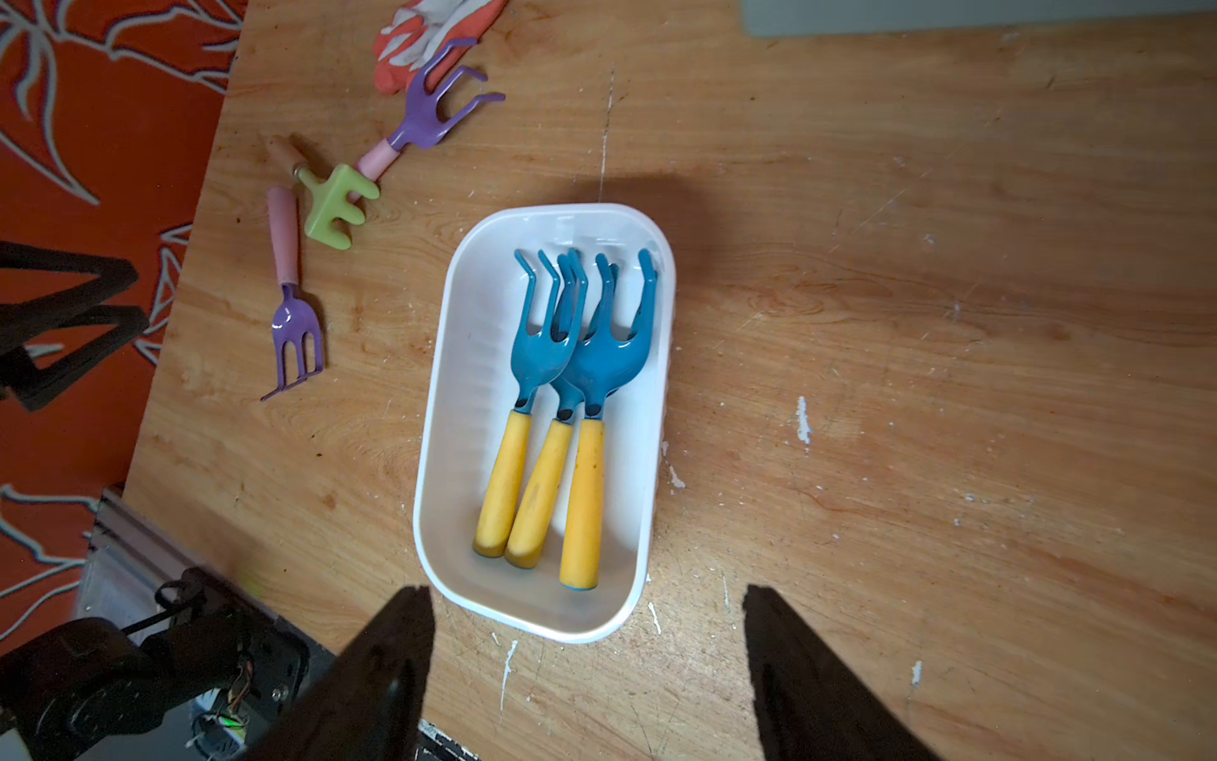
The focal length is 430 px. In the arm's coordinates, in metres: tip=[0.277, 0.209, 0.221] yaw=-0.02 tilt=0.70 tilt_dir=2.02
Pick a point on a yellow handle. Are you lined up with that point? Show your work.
Yellow handle: at (585, 511)
Where the gripper would land if lowered straight down: (707, 498)
Error right in the picture: about -0.074 m
Error up in the picture: about -0.007 m
Picture right, in the arm's axes = (cos(yaw), sin(yaw)) = (cos(-0.02), sin(-0.02)) = (1.000, -0.020)
Picture up, in the arm's axes = (-sin(yaw), cos(yaw)) = (0.020, 1.000)
Move = error right * picture right + error up * picture up = -0.074 * (1.000, -0.020) + (-0.007) * (0.020, 1.000) = (-0.074, -0.006) m
New position = tip + move = (0.277, 0.209) + (-0.074, -0.006) = (0.203, 0.203) m
Distance to move = sqrt((-0.074)^2 + (-0.006)^2) = 0.074 m
Lined up (within 0.02 m)? 0.074 >= 0.02, so no
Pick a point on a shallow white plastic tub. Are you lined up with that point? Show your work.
Shallow white plastic tub: at (521, 598)
Where the gripper would land if lowered straight down: (707, 498)
Error right in the picture: about -0.114 m
Error up in the picture: about -0.059 m
Picture right, in the arm's axes = (cos(yaw), sin(yaw)) = (cos(-0.02), sin(-0.02)) = (1.000, -0.020)
Picture up, in the arm's axes = (-sin(yaw), cos(yaw)) = (0.020, 1.000)
Move = error right * picture right + error up * picture up = -0.114 * (1.000, -0.020) + (-0.059) * (0.020, 1.000) = (-0.115, -0.057) m
New position = tip + move = (0.277, 0.209) + (-0.115, -0.057) = (0.162, 0.152) m
Distance to move = sqrt((-0.115)^2 + (-0.057)^2) = 0.128 m
Lined up (within 0.02 m)? 0.128 >= 0.02, so no
